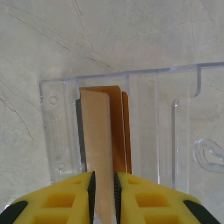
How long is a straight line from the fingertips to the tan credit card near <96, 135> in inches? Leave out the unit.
1.0
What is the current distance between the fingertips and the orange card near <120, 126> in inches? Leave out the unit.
1.1
